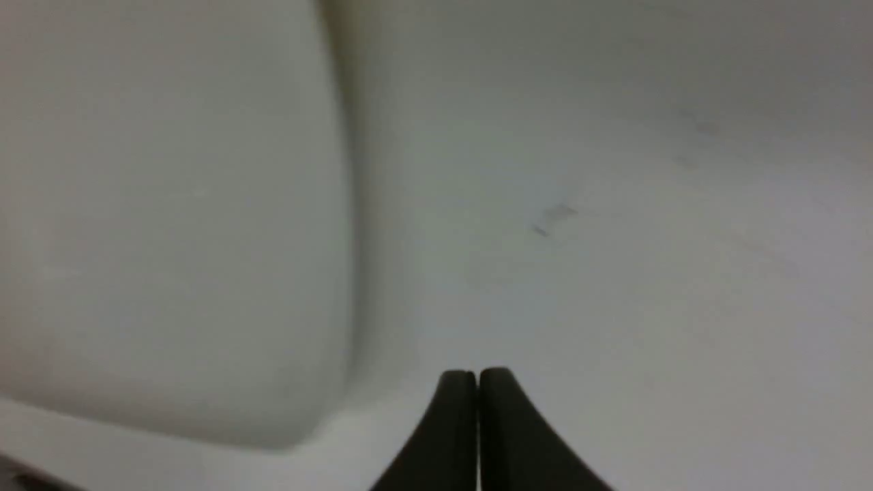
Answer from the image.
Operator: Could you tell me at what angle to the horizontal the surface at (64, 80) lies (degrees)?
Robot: 4°.
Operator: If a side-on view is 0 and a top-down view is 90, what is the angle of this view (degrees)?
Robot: 66°.
